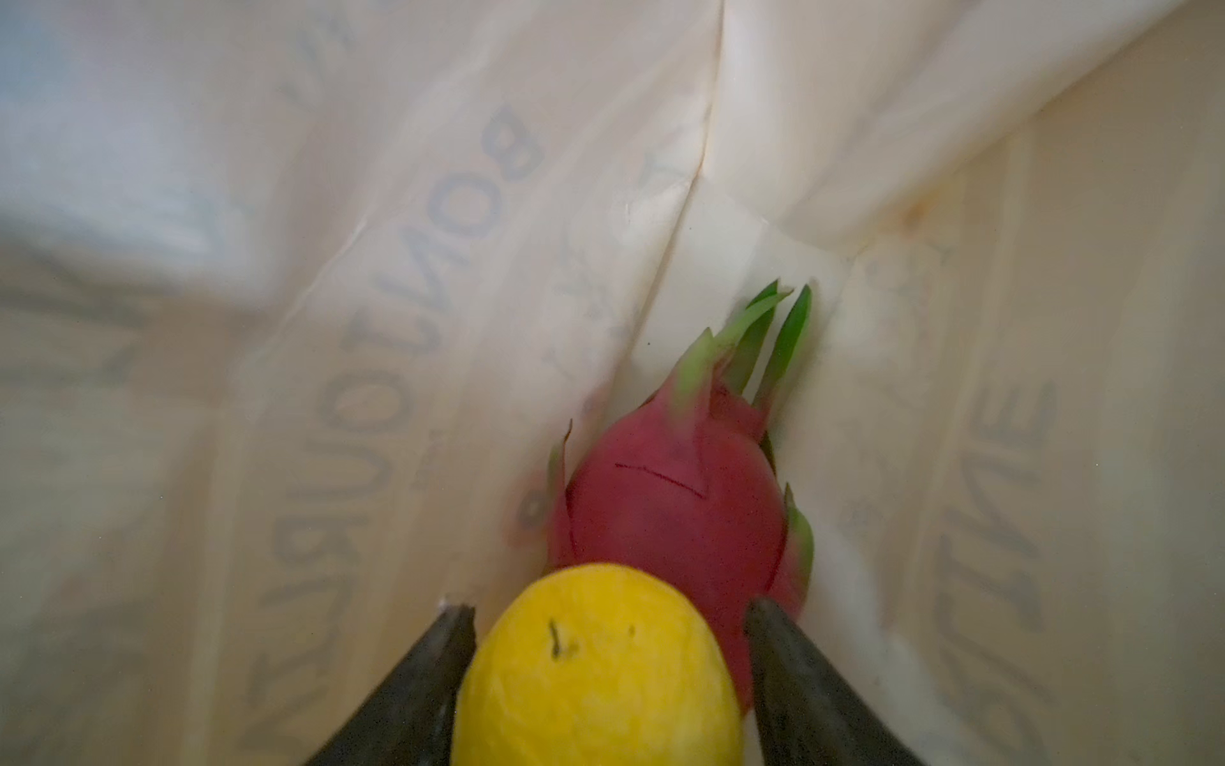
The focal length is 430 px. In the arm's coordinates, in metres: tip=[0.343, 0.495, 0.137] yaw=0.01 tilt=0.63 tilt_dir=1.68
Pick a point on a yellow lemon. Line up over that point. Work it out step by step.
Yellow lemon: at (597, 679)
Going straight down, the gripper lands at: (607, 624)
Error right in the picture ≈ 0.000 m
Error up in the picture ≈ 0.000 m
Picture right, in the arm's axes = (cos(yaw), sin(yaw)) = (cos(0.01), sin(0.01)) = (1.000, 0.010)
Picture up, in the arm's axes = (-sin(yaw), cos(yaw)) = (-0.010, 1.000)
Move = error right × picture right + error up × picture up = 0.000 × (1.000, 0.010) + 0.000 × (-0.010, 1.000) = (0.000, 0.000) m
Goal = tip + move = (0.343, 0.495) + (0.000, 0.000) = (0.343, 0.495) m
Length of the move = √(0.000² + 0.000²) = 0.000 m
Lined up already (within 0.02 m)? 0.000 < 0.02, so yes
